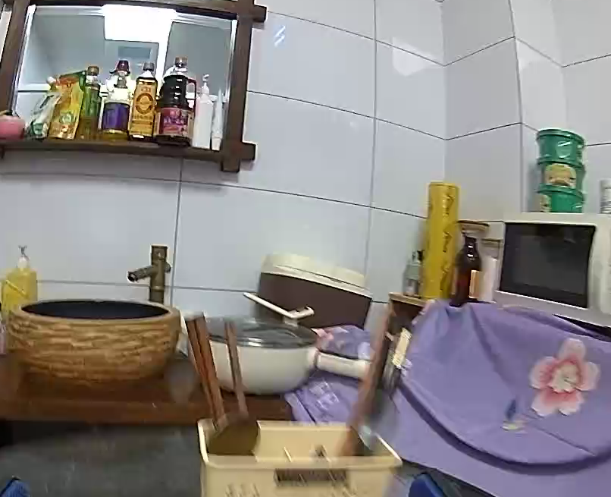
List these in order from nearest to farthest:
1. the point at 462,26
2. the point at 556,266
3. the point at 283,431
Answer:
the point at 283,431, the point at 556,266, the point at 462,26

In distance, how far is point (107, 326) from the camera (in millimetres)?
787

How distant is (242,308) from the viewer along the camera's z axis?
52.68 inches

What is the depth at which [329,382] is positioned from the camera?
3.086ft

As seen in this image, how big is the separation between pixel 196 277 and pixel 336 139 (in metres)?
0.615

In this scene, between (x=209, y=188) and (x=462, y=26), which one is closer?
(x=209, y=188)

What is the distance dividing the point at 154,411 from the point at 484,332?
0.788 metres

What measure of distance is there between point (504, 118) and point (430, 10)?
0.590m

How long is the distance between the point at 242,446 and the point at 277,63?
1286 mm

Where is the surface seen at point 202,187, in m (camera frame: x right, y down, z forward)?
(-0.284, -0.176, 1.291)

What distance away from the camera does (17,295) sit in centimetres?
101.8

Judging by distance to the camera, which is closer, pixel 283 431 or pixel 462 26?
pixel 283 431

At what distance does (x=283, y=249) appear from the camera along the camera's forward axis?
1386 mm

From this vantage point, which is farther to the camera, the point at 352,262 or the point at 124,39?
the point at 352,262

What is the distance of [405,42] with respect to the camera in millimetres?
1557

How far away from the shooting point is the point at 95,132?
1107 mm

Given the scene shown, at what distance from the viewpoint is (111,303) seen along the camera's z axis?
3.626 feet

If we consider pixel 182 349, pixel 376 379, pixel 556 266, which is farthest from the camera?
pixel 182 349

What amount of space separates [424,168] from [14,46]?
53.07 inches

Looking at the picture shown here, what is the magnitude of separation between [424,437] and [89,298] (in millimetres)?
870

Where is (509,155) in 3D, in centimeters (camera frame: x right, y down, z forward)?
(63.1, -30.4, 132.0)

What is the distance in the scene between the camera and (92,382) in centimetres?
79.3

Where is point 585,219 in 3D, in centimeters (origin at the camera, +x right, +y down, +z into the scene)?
(65.6, -9.9, 94.6)
